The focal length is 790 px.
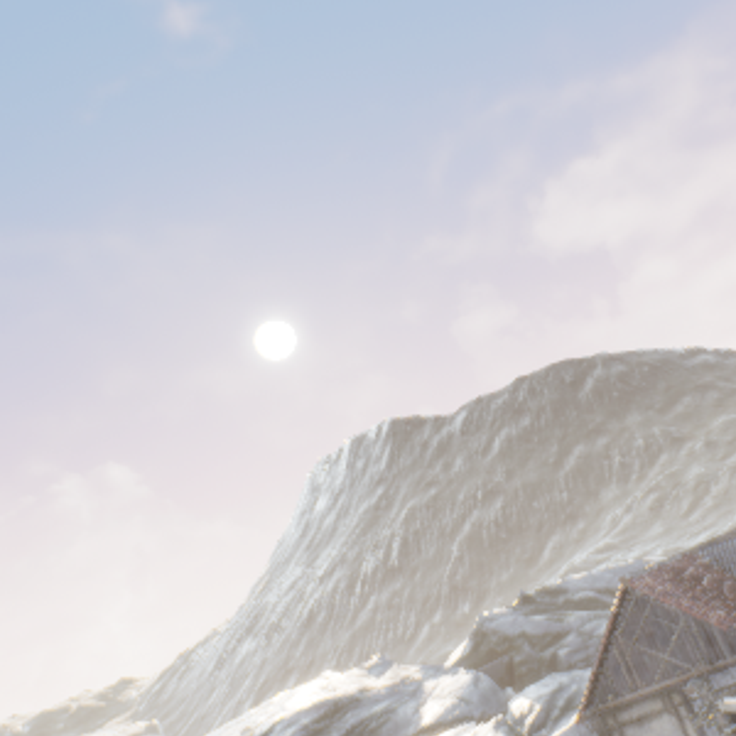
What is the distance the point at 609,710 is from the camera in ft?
74.5

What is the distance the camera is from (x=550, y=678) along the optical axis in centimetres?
3586

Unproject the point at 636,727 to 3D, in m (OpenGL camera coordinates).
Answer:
(7.80, -10.17, -22.27)

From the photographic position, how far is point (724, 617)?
21.0m

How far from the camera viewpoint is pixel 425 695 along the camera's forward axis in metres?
36.1

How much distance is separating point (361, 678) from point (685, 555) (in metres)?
18.5

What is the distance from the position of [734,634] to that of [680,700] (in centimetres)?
254

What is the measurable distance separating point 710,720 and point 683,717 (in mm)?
1953

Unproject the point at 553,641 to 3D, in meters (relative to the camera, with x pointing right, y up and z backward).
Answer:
(9.76, -13.85, -40.15)

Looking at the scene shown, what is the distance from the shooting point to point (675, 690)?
21718 millimetres

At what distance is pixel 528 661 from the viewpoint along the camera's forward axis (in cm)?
4008

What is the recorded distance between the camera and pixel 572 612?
136 feet

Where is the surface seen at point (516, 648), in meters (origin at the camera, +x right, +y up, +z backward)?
(8.06, -14.50, -41.25)

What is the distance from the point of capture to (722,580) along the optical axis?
25292mm

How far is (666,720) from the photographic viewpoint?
858 inches
